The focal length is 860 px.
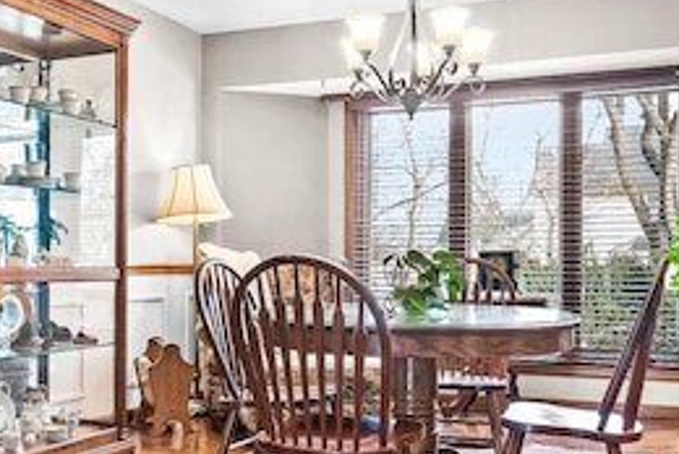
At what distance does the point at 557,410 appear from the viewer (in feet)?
9.46

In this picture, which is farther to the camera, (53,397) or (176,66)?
(176,66)

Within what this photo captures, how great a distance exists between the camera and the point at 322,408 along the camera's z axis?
2287mm

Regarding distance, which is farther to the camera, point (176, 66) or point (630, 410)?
point (176, 66)

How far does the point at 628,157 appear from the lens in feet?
18.4

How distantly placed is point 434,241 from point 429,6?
154 centimetres

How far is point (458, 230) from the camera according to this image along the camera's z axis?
19.5 feet

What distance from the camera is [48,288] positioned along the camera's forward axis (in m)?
3.64

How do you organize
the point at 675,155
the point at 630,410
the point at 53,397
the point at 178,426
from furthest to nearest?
the point at 675,155 → the point at 178,426 → the point at 53,397 → the point at 630,410

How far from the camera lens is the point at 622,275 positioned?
218 inches

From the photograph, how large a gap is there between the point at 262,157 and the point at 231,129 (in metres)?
0.29

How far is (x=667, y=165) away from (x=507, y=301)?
1823mm

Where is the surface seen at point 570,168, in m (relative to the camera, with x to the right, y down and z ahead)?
(1.50, -0.37, 5.73)

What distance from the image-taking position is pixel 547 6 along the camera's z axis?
17.1 ft

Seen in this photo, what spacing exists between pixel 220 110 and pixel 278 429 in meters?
3.95

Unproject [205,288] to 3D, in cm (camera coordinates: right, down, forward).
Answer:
(-52, 24, 328)

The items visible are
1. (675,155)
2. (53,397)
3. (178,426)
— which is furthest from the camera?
(675,155)

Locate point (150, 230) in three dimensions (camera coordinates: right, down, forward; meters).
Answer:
(-1.19, 0.04, 5.41)

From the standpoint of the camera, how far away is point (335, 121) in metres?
6.31

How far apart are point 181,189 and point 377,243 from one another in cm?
153

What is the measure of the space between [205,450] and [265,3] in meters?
2.75

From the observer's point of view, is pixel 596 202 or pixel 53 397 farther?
pixel 596 202

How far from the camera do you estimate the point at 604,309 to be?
219 inches
